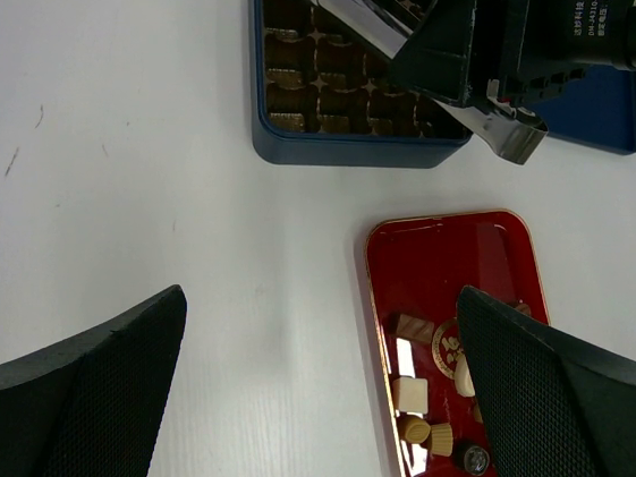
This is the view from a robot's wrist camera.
Input: farther from camera: point (522, 130) or point (287, 343)?
Output: Point (287, 343)
Input: If I'm looking through this camera, how far away is point (200, 350)? No need to be exact. Don't use digits.
Output: Thirteen inches
Input: what depth is point (425, 453) at
No need to be exact. Don't use digits.
Output: Fourteen inches
Input: Along the viewing direction, how far away is point (283, 375)? No need to be exact. Don't use digits.
Output: Fourteen inches
